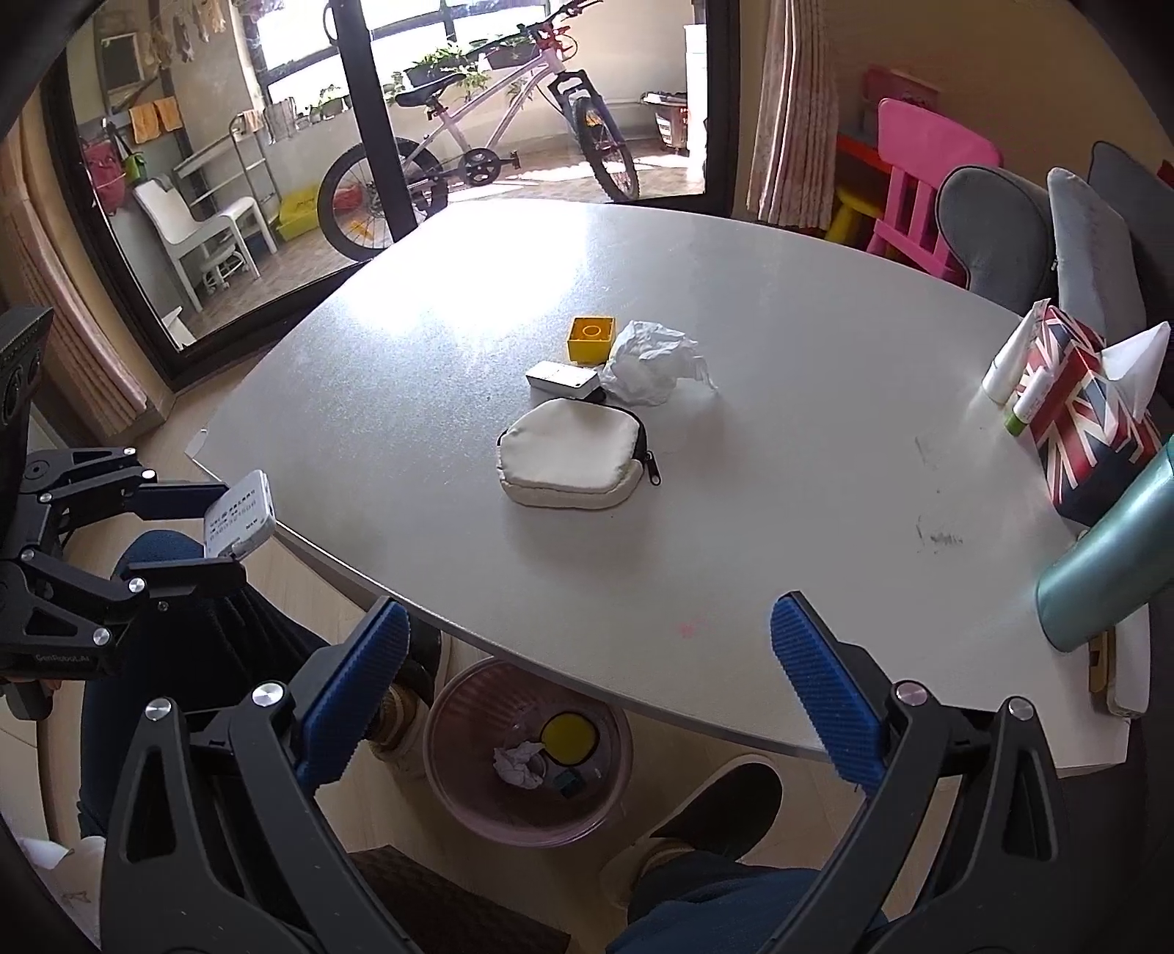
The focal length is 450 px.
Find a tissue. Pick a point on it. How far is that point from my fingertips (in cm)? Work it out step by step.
Where the fingertips would meet: pixel (591, 600), depth ≈ 12.9 cm
Tissue: pixel (654, 356), depth ≈ 27.7 cm
Forward = object depth - fingertip depth = 27.7 - 12.9 = 14.8 cm
Right of the fingertips ≈ 4.1 cm
Down from the fingertips ≈ -11.2 cm
Distance = √(forward² + right² + down²) = √(14.8² + 4.1² + (-11.2)²) = 19.0 cm
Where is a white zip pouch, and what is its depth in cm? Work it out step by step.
Pixel: (580, 455)
Edge pixels: (497, 450), (653, 457)
Size in pixels = √((653 - 497)² + (457 - 450)²) = 156 px
True size ≈ 9.1 cm
Depth = focal length × true size / size in pixels = 450 × 9.1 / 156 = 26.2 cm
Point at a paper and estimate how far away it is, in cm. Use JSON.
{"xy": [511, 763], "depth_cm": 49.6}
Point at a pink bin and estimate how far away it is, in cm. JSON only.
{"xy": [495, 704], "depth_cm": 50.4}
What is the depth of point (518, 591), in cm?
22.8
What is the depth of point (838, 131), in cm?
88.0
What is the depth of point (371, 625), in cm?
9.3
